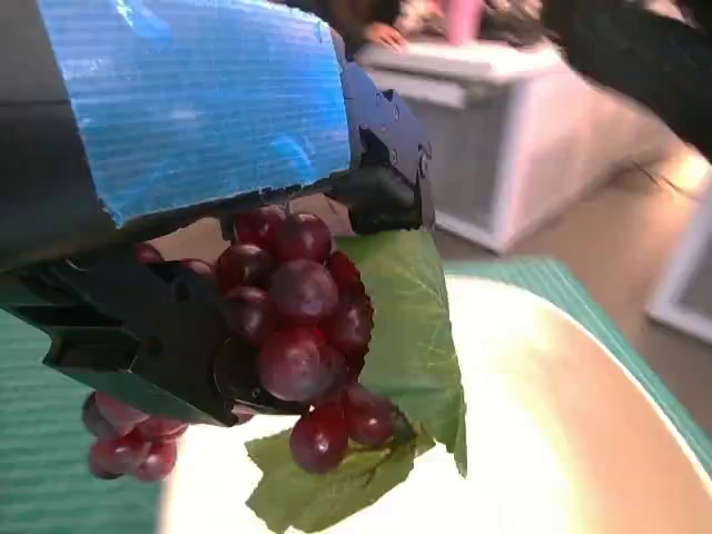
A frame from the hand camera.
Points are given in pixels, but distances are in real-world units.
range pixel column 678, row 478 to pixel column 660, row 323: 1.43 m
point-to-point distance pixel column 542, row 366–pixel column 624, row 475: 0.07 m
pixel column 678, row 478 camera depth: 0.20 m
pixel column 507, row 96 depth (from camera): 1.50 m
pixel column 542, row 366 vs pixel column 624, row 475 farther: pixel column 542, row 366
